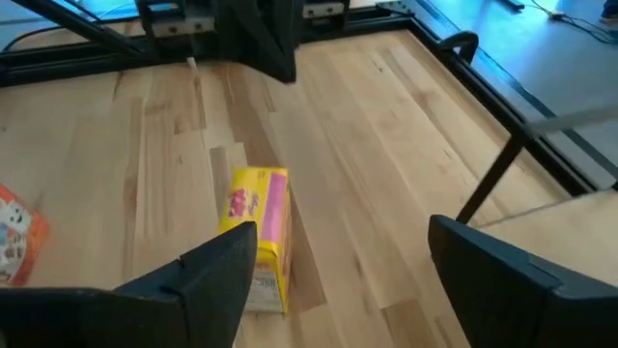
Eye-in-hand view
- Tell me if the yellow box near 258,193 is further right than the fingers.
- No
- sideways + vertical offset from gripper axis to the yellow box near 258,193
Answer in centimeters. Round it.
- Left by 5 centimeters, then down by 3 centimeters
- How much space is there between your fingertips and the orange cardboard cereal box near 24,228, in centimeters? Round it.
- 35 centimeters
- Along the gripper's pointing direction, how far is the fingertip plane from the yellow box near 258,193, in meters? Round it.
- 0.10 meters
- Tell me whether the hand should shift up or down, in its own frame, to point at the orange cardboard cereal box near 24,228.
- Down
